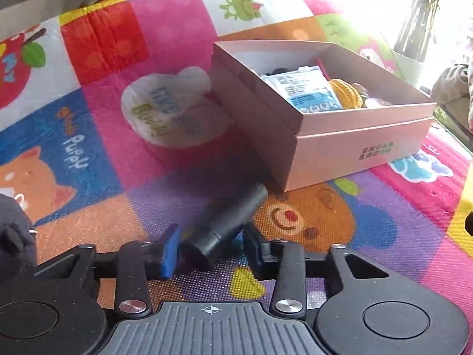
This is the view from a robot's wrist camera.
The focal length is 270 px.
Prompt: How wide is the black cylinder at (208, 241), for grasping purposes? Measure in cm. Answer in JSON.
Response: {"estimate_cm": 1.8}

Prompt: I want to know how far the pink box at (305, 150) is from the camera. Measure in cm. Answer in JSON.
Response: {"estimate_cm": 18.0}

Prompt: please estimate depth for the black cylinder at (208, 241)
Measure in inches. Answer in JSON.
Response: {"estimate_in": 5.3}

